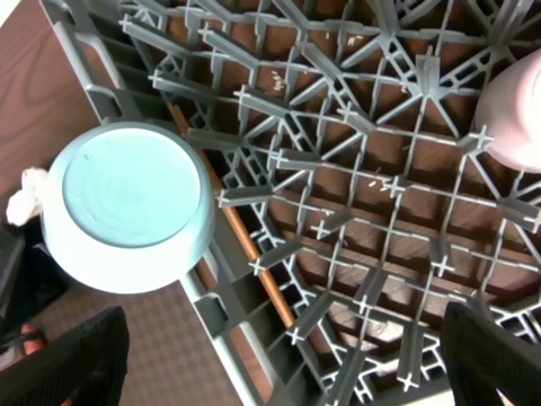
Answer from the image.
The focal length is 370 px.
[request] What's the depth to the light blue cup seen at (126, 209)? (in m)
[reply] The distance from the camera to the light blue cup seen at (126, 209) is 0.227m.
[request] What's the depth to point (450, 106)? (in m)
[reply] The distance from the camera to point (450, 106) is 0.269m.
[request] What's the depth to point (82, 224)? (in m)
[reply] The distance from the camera to point (82, 224) is 0.218m.
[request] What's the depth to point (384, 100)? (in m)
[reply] The distance from the camera to point (384, 100) is 0.288m.
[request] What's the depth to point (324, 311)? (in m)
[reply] The distance from the camera to point (324, 311) is 0.283m.
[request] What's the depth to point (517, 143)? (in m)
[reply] The distance from the camera to point (517, 143) is 0.191m.
